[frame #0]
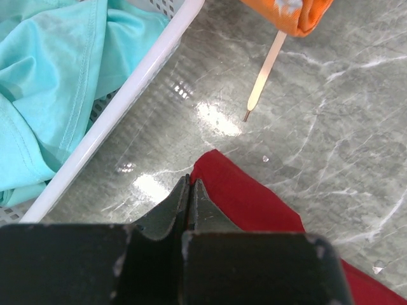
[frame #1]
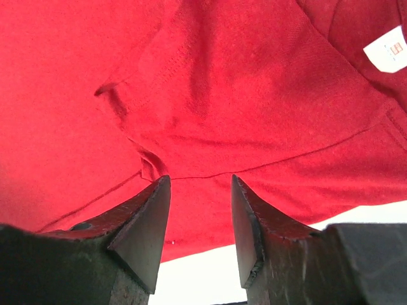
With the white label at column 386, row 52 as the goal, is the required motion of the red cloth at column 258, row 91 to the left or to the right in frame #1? right
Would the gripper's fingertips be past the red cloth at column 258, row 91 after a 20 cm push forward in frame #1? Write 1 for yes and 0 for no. 1
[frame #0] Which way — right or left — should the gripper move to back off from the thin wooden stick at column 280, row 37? left
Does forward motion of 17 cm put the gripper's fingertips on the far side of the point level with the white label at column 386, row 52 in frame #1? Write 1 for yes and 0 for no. 1
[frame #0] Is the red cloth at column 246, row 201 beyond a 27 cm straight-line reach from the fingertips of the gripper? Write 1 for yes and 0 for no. 0
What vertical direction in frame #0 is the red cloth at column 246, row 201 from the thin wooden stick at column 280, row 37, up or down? down
